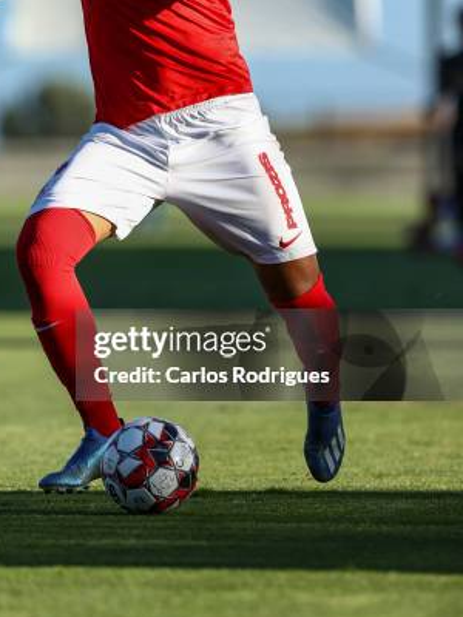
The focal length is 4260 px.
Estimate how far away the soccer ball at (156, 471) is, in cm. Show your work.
Edges: (100, 465), (199, 465)
True span ≈ 30.5 cm
Apparent span = 199 - 100 = 99 px
Distance from the camera = focal length × true span / apparent span = 4260 × 30.5 / 99 = 1312.4 cm
